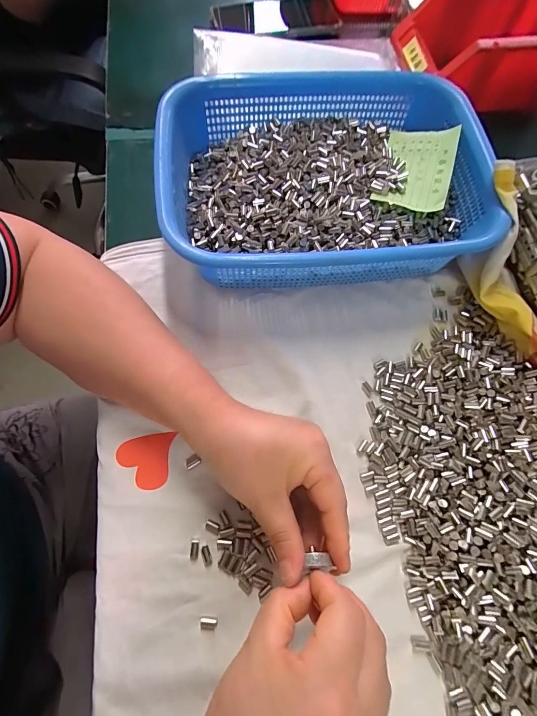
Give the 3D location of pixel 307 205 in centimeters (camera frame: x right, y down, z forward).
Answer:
(3.5, -13.9, 31.1)

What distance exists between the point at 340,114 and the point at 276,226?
15.5cm

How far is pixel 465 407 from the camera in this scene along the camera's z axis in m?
0.281

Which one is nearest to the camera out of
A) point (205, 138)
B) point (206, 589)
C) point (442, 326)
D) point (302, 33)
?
point (206, 589)

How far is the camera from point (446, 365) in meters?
0.302

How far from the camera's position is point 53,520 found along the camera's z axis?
38.7 centimetres

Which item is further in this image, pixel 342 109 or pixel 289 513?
pixel 342 109

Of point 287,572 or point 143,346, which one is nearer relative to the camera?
point 287,572

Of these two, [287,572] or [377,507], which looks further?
[377,507]

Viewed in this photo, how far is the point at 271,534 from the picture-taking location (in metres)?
0.206

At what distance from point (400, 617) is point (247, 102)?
1.482ft

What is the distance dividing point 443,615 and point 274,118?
452mm

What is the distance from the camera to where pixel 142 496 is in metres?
0.258

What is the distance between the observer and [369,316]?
31.8 centimetres

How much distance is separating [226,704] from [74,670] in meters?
0.313

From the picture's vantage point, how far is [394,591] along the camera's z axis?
0.809ft

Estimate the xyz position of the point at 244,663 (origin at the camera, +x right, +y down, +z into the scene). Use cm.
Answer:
(-1.2, 15.2, 17.0)

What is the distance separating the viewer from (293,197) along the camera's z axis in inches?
12.27

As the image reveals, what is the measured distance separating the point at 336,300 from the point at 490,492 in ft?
0.635

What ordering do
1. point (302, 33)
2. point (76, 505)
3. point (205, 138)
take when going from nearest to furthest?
point (205, 138) → point (76, 505) → point (302, 33)

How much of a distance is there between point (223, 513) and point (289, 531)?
0.071m

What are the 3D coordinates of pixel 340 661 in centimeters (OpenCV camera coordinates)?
(3.1, 13.3, 15.0)

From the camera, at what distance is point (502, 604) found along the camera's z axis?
23.4cm
